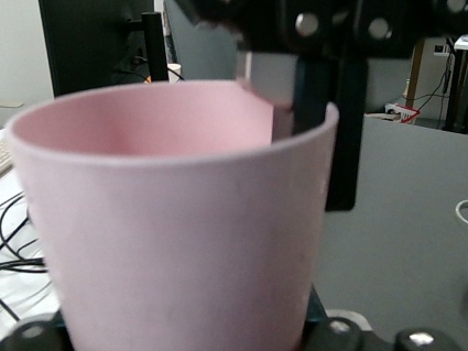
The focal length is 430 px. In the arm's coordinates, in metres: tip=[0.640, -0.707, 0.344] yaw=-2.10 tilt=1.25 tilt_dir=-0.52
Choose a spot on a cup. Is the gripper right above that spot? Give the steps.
Cup: at (176, 238)
Spot straight below the gripper: (197, 303)
Gap right in the picture: about 0.005 m, after correcting for the viewing angle (in raw pixels, the point is left of the landing spot)
Gap up in the picture: about -0.062 m, after correcting for the viewing angle (in raw pixels, the point is above the landing spot)
Picture right, in the arm's axes = (cos(yaw), sin(yaw)) = (cos(-2.10), sin(-2.10)) = (-0.505, -0.863)
Picture up, in the arm's axes = (-sin(yaw), cos(yaw)) = (0.863, -0.505)
Move = gap right * picture right + gap up * picture up = 0.005 * (-0.505, -0.863) + (-0.062) * (0.863, -0.505) = (-0.056, 0.027) m
Target = tip + move = (0.640, -0.707) + (-0.056, 0.027) = (0.584, -0.680) m
Distance to move = sqrt((-0.056)^2 + 0.027^2) = 0.062 m
Lined up (within 0.02 m)? 0.062 >= 0.02, so no
